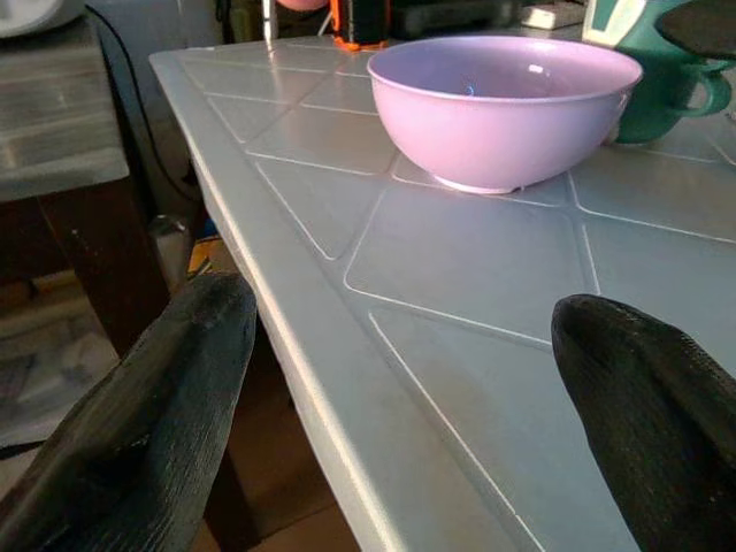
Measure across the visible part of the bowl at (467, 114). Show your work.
Actual span ~ 12.4 cm
Edge pixels: (378, 114), (620, 114)
Span in pixels = 620 - 378 = 242 px
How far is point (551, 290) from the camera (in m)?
0.199
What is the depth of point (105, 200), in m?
0.339
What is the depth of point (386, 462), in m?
0.137
